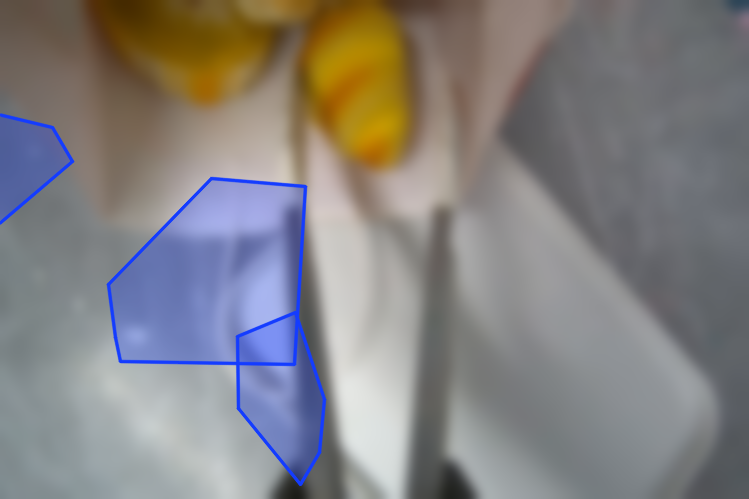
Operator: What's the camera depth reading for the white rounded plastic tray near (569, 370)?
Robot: I'd estimate 237mm.
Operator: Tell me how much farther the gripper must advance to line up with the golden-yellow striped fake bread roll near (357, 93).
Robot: It's 130mm.
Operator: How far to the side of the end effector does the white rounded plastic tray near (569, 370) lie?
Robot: Close to 142mm to the right.
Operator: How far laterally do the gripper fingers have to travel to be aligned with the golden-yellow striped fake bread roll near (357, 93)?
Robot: Around 5mm to the left.
